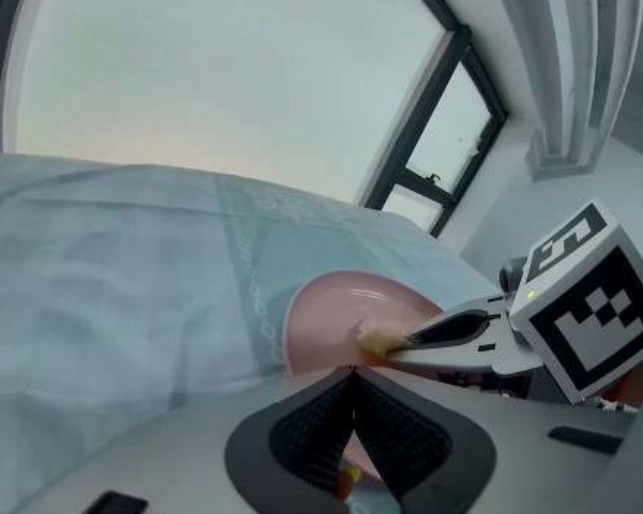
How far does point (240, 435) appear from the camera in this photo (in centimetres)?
5.0

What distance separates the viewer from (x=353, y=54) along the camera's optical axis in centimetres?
71.7

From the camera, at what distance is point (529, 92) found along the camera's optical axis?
81.8cm

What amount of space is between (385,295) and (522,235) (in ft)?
8.33

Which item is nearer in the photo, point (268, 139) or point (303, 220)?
point (303, 220)

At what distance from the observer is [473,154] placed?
1403 millimetres

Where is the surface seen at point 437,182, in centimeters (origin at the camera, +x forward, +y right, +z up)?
(144.3, 84.1, 55.9)

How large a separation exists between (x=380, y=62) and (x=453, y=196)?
122.8cm

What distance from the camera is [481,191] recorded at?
1.43m

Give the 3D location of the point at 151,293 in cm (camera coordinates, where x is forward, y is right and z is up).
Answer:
(18.3, -15.9, -3.3)

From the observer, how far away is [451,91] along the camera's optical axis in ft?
3.20

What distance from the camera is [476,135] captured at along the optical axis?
1.29 meters

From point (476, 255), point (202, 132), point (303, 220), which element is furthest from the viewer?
point (476, 255)

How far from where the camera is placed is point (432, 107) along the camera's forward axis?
935 mm

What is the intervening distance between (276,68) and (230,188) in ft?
1.85

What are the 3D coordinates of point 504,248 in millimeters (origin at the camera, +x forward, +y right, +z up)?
(1945, 1998, 99)

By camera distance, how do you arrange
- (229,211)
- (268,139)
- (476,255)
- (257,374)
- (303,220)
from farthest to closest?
(476,255), (268,139), (303,220), (229,211), (257,374)

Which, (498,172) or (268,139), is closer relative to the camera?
(268,139)

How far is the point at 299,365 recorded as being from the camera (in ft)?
0.57

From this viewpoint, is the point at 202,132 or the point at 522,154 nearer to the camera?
the point at 202,132

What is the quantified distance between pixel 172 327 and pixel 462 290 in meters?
0.56

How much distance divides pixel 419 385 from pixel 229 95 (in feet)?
3.02

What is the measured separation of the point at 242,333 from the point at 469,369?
18.3cm
